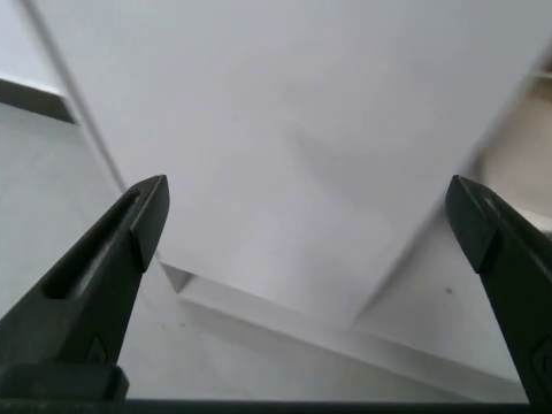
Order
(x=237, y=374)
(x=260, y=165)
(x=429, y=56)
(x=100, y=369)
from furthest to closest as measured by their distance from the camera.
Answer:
(x=237, y=374) → (x=260, y=165) → (x=429, y=56) → (x=100, y=369)

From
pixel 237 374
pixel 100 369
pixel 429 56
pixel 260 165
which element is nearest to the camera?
pixel 100 369

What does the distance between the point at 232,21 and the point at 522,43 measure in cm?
13.9

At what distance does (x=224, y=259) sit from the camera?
17.44 inches

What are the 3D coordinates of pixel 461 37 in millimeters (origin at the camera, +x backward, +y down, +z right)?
(-167, -77, 84)

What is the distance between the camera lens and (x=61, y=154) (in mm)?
798

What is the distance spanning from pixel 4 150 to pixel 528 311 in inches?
37.97

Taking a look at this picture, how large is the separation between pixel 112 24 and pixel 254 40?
0.091 metres

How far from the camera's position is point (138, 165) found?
13.35 inches

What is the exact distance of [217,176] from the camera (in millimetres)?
313

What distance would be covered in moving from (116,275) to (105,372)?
0.034 m

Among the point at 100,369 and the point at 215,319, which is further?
the point at 215,319

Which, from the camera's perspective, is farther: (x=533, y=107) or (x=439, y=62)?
(x=533, y=107)

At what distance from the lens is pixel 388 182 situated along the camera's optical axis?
25.2cm

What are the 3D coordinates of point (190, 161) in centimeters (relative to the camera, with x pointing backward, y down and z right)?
(-31.0, -3.7, -7.0)

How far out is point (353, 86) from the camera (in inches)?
8.06

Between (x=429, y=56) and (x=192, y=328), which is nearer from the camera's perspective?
(x=429, y=56)

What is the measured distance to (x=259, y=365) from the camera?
606 millimetres

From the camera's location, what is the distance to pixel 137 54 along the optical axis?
0.237 metres

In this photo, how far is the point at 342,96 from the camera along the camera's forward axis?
212 millimetres

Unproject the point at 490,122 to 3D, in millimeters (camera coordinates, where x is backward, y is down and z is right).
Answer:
(-195, -45, 114)

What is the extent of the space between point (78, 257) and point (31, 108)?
3.010 feet

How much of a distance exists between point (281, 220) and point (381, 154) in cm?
12.5
